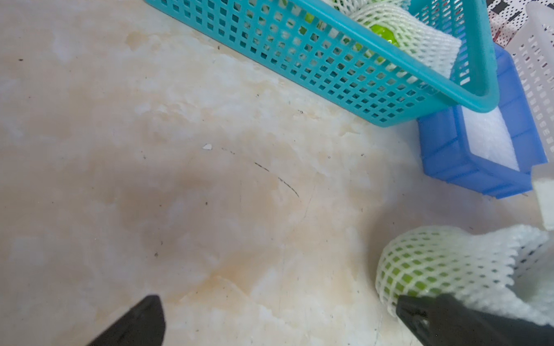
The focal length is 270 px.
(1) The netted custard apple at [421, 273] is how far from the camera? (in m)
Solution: 0.186 m.
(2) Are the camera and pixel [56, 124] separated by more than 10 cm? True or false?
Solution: True.
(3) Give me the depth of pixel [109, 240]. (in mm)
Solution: 190 mm.
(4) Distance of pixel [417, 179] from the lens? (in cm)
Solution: 29.5 cm.
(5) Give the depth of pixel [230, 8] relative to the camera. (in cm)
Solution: 21.5 cm.
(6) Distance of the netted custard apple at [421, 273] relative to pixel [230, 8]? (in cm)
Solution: 23.3 cm.
